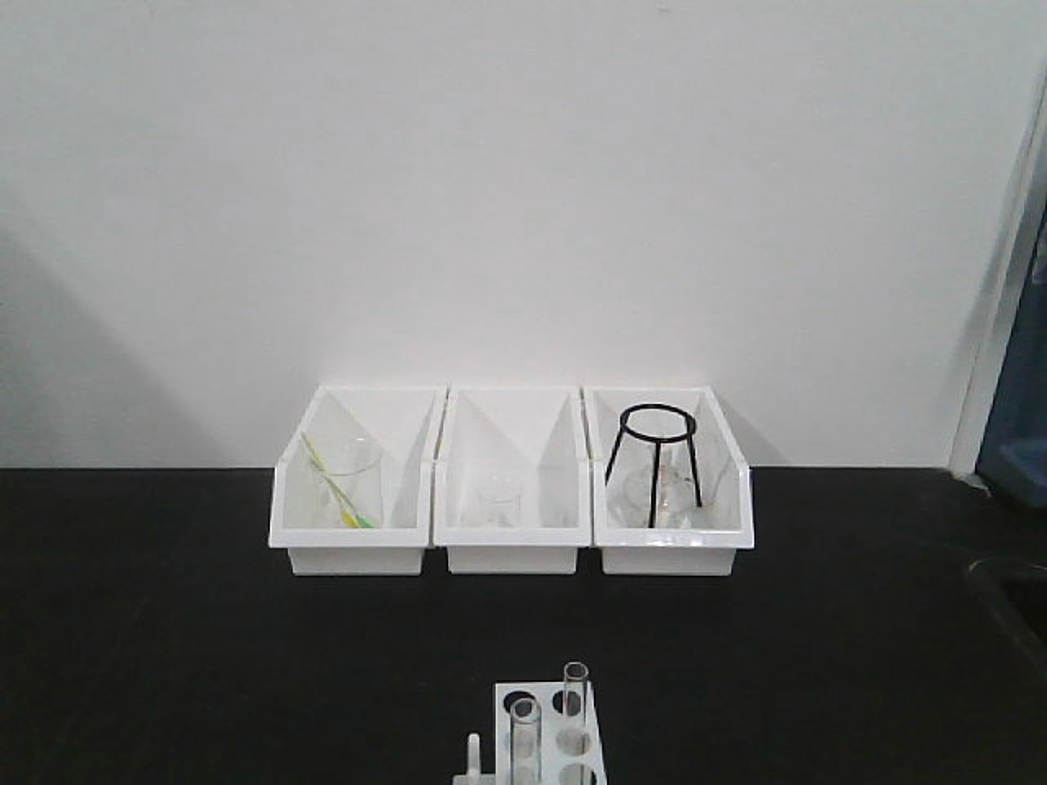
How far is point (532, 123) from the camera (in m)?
0.844
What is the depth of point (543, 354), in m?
0.954
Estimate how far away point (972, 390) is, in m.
0.954
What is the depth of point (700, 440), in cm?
93.9
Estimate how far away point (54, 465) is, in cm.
100.8
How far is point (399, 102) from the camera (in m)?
0.836
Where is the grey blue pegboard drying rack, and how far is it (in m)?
(1015, 458), 0.936 m
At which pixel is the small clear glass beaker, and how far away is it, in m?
(501, 496), 0.933 m
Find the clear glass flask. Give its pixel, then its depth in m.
(674, 479), 0.881 m
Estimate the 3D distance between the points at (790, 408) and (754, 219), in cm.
24.0
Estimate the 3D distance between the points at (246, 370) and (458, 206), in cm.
32.6
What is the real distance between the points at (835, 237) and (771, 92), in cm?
17.9
